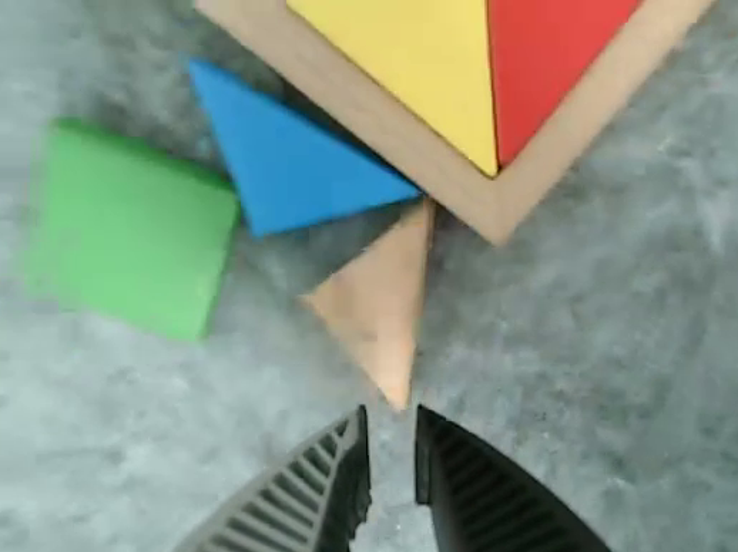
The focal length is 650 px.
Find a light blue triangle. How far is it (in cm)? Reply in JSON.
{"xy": [282, 162], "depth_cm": 11.6}
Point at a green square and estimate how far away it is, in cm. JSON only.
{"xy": [130, 229], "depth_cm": 12.1}
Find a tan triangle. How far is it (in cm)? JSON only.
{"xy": [378, 302], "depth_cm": 13.2}
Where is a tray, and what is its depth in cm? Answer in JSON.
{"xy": [559, 142], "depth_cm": 11.4}
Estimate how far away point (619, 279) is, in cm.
13.3
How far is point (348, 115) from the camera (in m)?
0.11
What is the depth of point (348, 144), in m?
0.12
